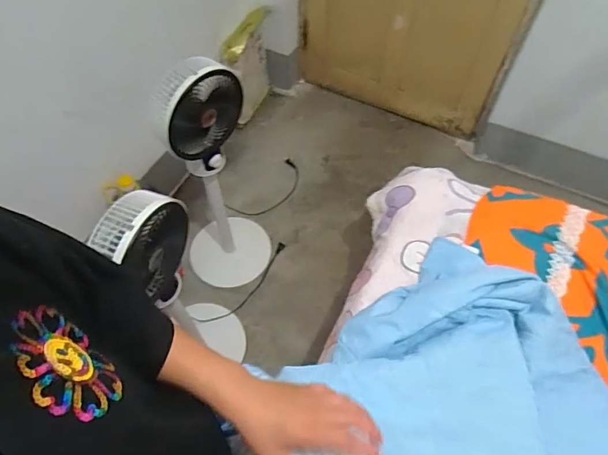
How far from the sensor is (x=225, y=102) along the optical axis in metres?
1.061

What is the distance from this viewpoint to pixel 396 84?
6.543ft

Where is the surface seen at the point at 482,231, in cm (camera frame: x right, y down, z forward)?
(41.8, 1.0, 105.8)

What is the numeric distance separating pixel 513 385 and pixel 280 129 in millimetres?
1503

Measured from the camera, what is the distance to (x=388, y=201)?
124.2 cm

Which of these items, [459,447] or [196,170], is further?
[196,170]

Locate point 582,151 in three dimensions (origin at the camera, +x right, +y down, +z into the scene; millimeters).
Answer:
(1079, -296, 1751)

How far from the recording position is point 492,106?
1811 mm

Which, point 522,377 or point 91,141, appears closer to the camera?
point 522,377

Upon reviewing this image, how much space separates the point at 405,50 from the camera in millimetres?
1878

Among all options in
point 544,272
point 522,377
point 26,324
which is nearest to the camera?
point 26,324

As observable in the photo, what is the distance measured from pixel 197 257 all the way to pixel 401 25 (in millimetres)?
1220

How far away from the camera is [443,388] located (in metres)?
0.803

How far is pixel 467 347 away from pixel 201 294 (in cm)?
98.5

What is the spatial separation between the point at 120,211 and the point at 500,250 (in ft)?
2.676

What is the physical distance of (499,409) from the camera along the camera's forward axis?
77.5 centimetres

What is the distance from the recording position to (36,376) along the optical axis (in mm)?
267

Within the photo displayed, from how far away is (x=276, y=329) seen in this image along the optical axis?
1.520 meters

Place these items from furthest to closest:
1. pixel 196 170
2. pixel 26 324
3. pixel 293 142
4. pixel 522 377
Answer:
pixel 293 142 → pixel 196 170 → pixel 522 377 → pixel 26 324

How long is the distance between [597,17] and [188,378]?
1.633m

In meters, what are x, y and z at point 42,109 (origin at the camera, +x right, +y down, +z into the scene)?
(-0.612, -0.277, 1.059)

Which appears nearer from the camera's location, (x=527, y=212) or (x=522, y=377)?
(x=522, y=377)

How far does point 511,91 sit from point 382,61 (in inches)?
22.32
